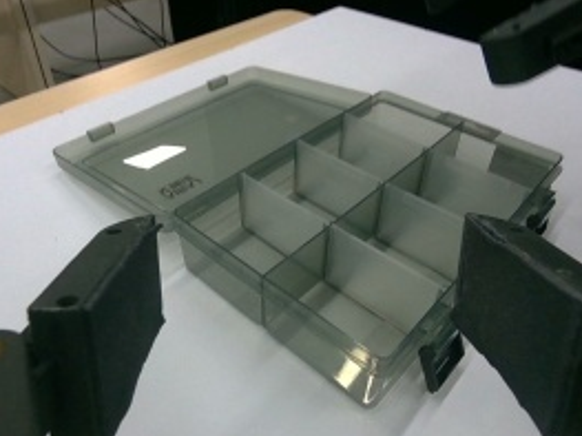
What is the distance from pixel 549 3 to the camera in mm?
165

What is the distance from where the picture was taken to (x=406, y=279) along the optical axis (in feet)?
0.72

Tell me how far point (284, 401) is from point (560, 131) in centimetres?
33.2

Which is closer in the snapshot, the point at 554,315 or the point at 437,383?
the point at 554,315

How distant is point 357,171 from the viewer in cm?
27.3

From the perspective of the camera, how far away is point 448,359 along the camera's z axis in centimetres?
21.6

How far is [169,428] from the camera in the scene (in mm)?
197

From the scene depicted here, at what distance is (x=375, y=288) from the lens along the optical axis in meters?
0.24

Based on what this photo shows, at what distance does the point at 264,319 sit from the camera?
228mm

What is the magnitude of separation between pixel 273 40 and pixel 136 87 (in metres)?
0.18

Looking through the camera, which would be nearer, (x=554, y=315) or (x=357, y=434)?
(x=554, y=315)

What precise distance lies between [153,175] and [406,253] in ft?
0.58

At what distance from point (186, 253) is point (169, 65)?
33.5 centimetres

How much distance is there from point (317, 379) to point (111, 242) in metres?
0.16

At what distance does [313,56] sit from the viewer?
503mm

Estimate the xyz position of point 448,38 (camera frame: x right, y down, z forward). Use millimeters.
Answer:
(181, -207, 558)

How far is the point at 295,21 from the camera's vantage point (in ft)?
2.10

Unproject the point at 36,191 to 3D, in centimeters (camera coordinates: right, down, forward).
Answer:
(-17.0, -1.8, 31.3)

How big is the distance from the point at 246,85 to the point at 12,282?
10.74 inches

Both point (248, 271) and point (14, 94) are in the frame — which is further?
point (14, 94)

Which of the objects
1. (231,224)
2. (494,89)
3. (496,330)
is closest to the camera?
(496,330)

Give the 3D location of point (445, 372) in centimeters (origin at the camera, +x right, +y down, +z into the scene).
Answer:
(6.8, 6.8, 21.5)

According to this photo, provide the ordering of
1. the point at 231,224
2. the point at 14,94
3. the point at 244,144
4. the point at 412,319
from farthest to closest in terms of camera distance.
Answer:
the point at 14,94 > the point at 244,144 > the point at 231,224 > the point at 412,319
